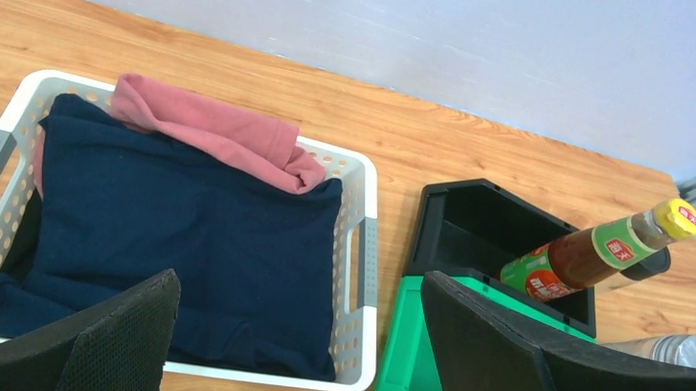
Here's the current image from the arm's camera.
The sauce bottle at 588,254 — how far ahead of the fingertips along the approach axis?
a. 13.7cm
b. 7.9cm
Answer:
a
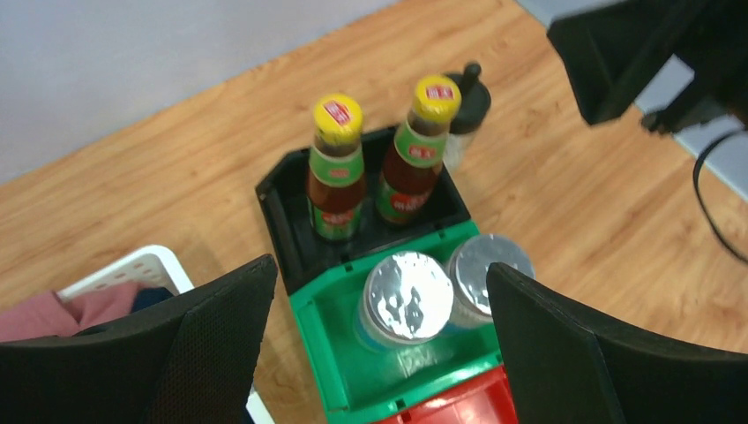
The pink cloth at 42,317 — how far ahead of the fingertips along the approach axis?
a. 13.1cm
b. 3.1cm
c. 6.4cm
Answer:
b
